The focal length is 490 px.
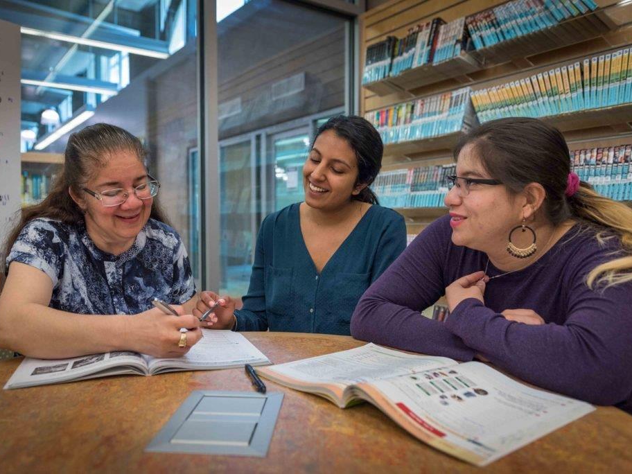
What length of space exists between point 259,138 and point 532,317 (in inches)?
138

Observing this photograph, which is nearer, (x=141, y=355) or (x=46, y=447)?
(x=46, y=447)

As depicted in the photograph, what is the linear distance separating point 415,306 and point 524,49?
231cm

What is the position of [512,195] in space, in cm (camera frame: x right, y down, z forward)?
(50, -10, 123)

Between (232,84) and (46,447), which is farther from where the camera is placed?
(232,84)

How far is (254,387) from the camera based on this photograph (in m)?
0.89

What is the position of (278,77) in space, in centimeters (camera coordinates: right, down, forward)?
(-32, -139, 424)

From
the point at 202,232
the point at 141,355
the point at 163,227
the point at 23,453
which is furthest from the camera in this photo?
the point at 202,232

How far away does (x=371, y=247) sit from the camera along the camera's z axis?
5.63ft

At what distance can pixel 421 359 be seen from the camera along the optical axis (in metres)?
1.02

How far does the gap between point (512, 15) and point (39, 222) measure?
2765mm

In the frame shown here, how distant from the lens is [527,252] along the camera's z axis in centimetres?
124

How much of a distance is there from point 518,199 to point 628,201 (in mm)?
1515

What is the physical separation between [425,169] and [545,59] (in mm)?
980

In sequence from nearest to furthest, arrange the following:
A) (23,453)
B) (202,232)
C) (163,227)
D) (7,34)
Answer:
(23,453)
(163,227)
(7,34)
(202,232)

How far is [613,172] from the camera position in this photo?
2.44 metres

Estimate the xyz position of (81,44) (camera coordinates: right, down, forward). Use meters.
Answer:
(-1.44, -1.18, 2.99)

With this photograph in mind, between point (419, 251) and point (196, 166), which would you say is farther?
point (196, 166)

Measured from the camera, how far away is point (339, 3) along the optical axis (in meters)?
4.11

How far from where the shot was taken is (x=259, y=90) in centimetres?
418

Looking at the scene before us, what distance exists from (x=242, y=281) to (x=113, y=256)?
2733mm

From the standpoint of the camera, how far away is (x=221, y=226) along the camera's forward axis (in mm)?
3757

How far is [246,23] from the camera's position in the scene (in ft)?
12.8
